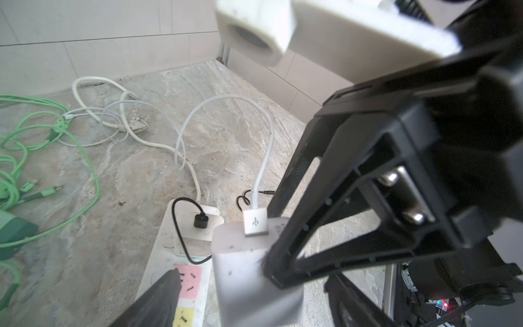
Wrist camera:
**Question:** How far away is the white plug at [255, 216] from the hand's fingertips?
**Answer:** 2.8 centimeters.

